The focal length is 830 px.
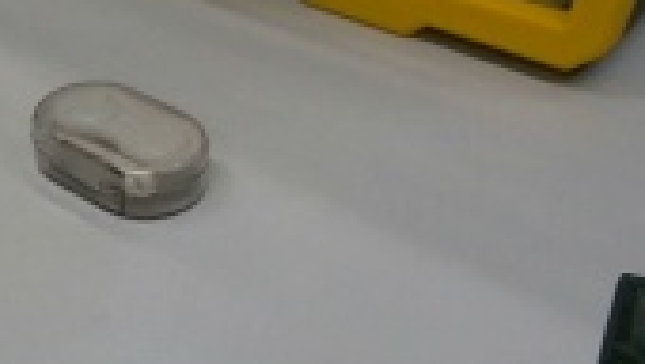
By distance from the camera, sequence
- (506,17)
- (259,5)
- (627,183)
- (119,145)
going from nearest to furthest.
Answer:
(119,145) < (627,183) < (506,17) < (259,5)

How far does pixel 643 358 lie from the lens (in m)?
0.087

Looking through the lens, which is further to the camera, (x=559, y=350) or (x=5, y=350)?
(x=559, y=350)

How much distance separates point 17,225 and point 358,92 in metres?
0.147

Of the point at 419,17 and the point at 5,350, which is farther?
the point at 419,17

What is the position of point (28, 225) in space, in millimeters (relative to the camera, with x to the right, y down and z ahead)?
(-92, 13, 247)

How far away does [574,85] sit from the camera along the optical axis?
14.09 inches

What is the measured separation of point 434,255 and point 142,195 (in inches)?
3.57

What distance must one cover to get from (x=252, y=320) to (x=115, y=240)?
0.052m

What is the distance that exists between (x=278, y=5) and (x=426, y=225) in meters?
0.162

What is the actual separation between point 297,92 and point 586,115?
0.354 ft

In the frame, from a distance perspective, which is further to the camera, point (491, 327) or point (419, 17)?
point (419, 17)

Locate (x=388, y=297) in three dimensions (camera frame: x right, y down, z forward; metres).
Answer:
(0.018, 0.033, 0.244)

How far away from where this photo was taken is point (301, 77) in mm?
342

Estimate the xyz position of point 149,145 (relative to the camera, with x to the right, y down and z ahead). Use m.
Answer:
(-0.055, -0.012, 0.259)

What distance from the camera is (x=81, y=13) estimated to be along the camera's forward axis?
36.9 centimetres

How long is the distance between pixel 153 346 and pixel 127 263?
0.113 ft

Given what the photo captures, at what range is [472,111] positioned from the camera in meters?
0.334

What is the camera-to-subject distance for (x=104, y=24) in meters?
0.362

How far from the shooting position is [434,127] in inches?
12.63

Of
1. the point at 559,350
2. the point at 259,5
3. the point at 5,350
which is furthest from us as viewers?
the point at 259,5

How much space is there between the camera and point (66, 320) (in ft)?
0.714

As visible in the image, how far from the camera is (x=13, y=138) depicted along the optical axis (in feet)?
0.932
